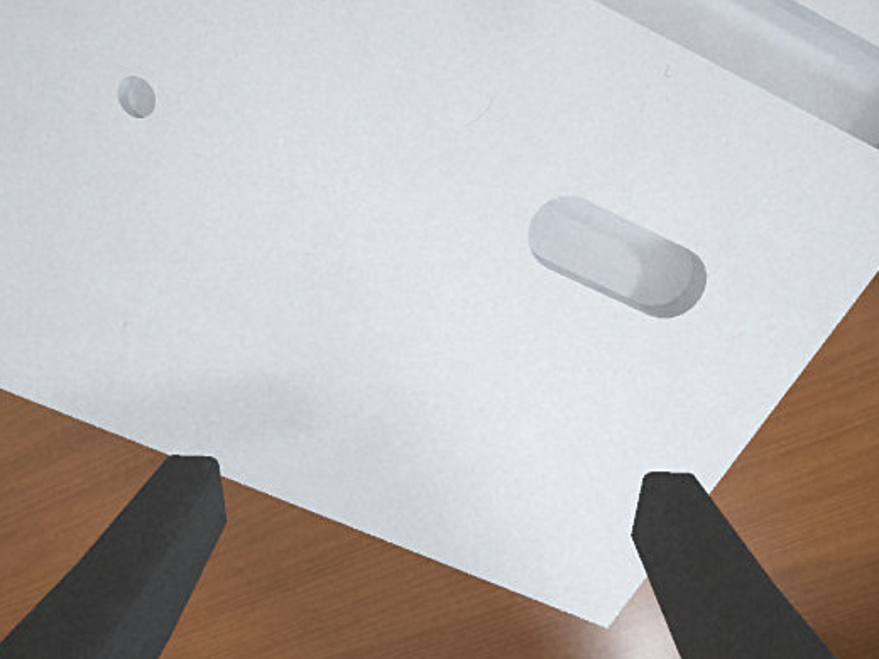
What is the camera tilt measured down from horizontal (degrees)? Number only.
71
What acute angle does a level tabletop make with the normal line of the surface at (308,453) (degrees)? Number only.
90
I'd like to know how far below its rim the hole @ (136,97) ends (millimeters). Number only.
4
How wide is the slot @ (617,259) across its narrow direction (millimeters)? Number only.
17
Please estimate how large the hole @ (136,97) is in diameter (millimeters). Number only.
8
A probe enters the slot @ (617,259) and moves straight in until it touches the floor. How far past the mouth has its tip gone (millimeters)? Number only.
11
